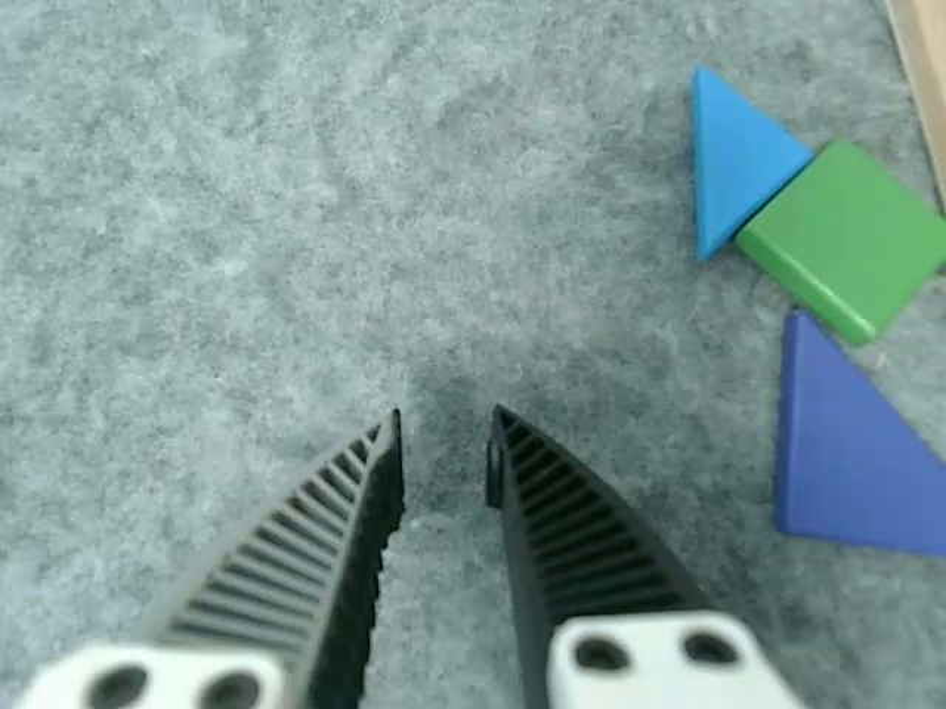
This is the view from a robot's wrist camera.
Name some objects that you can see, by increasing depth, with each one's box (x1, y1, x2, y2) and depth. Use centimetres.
1. blue triangle block: [776, 313, 946, 555]; 13.7 cm
2. green square block: [736, 140, 946, 346]; 14.3 cm
3. blue triangle block: [693, 66, 813, 260]; 15.2 cm
4. wooden tray: [887, 0, 946, 205]; 15.8 cm

